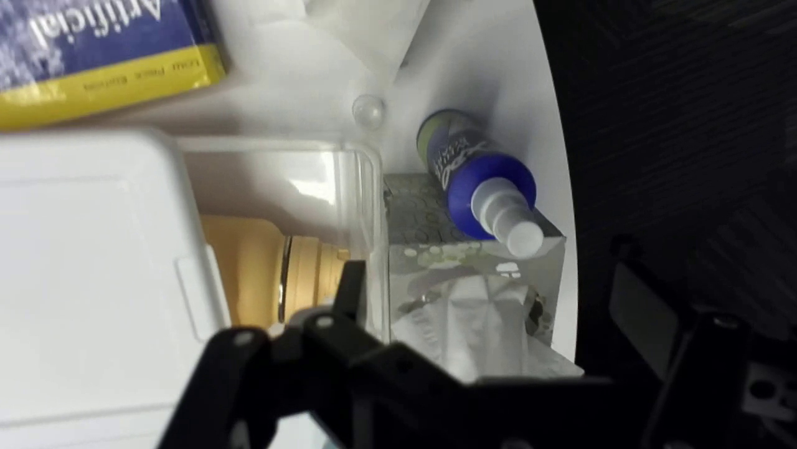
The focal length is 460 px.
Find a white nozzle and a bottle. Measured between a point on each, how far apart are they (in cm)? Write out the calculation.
White nozzle: at (499, 206), depth ~ 22.7 cm
Bottle: at (485, 179), depth ~ 24.5 cm
Offset in the image plane ~ 1.6 cm
Depth offset = 24.5 - 22.7 = 1.8 cm
Total distance = sqrt(offset in the image plane**2 + depth offset**2) = sqrt(1.6**2 + 1.8**2) = 2.4 cm
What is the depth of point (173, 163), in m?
0.24
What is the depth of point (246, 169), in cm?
37.3
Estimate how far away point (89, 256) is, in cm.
25.2
